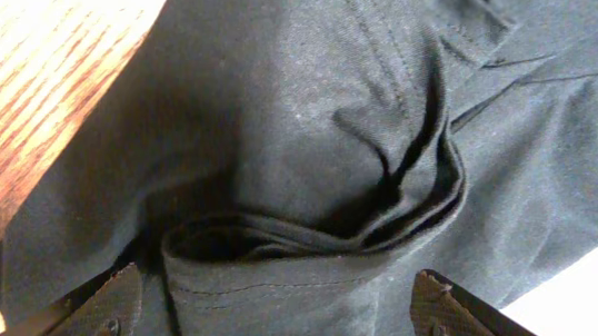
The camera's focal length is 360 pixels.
How far left or right of the fingertips is the shirt at pixel (289,99)? [m] right by 0.005 metres
Does the TCP fall short of the shirt at pixel (289,99) after 0.1 metres along its heading? Reply YES or NO. NO
wrist view, how much up or down to line the jaws with the shirt at pixel (289,99)? [m] up by 0.032 metres
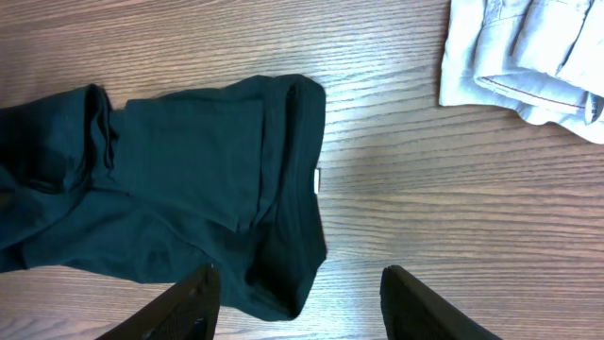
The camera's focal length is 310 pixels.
How far left or right of the fingertips is the folded pale garment at pixel (528,47)? [m] right by 0.146 metres
Does the TCP fall short of the folded pale garment at pixel (528,47) after 0.3 metres along its heading? Reply YES or NO. NO
wrist view, how much up or down to line the jaws with the folded pale garment at pixel (528,47)? [m] up by 0.061 metres
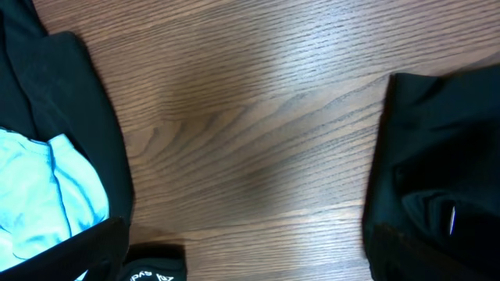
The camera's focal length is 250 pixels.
How far left or right of the fingertips is the black T-shirt at pixel (437,157)? [m] right by 0.173 metres
Does the TCP fall short of the black T-shirt at pixel (437,157) after 0.08 metres along its heading? Reply YES or NO. YES
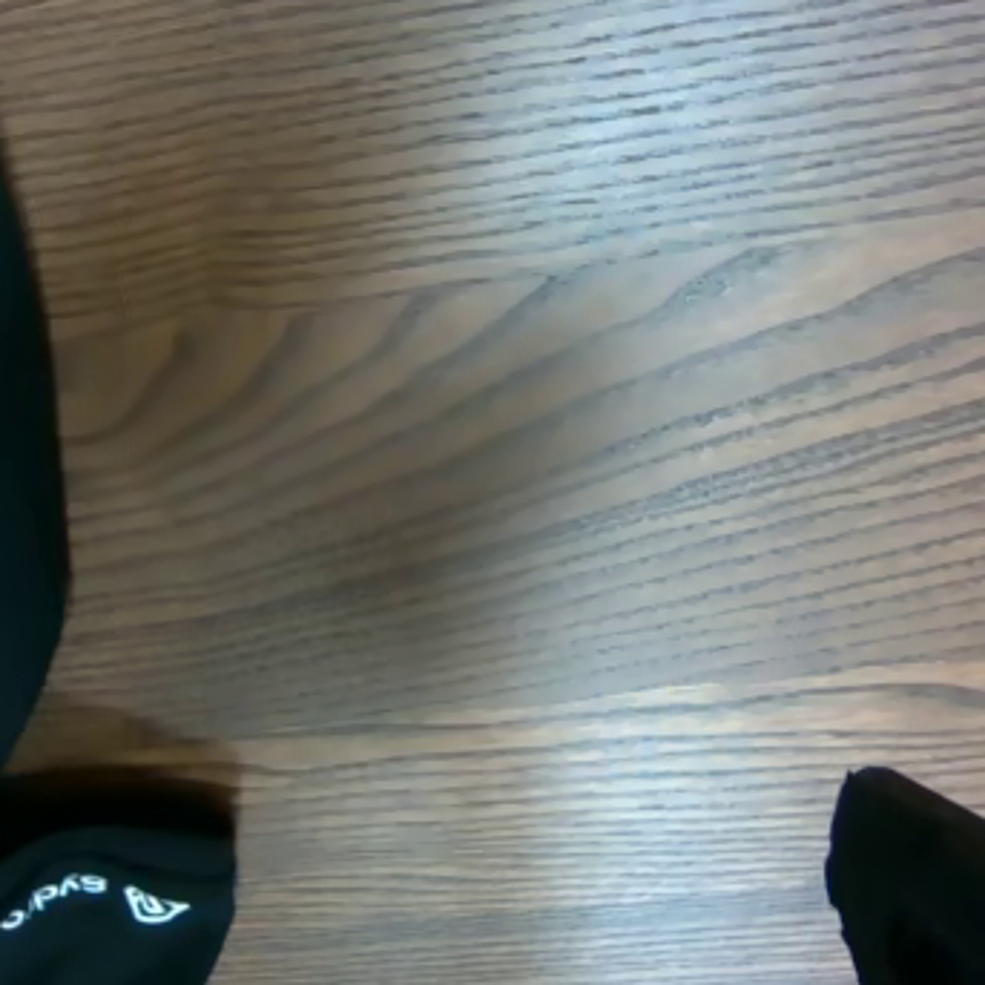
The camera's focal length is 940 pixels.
How far left or right of the fingertips is the black white-logo garment at pixel (90,903)? [m] left by 0.088 metres
Does the TCP fall short of the black white-logo garment at pixel (90,903) after 0.07 metres along its heading? Reply YES or NO. YES
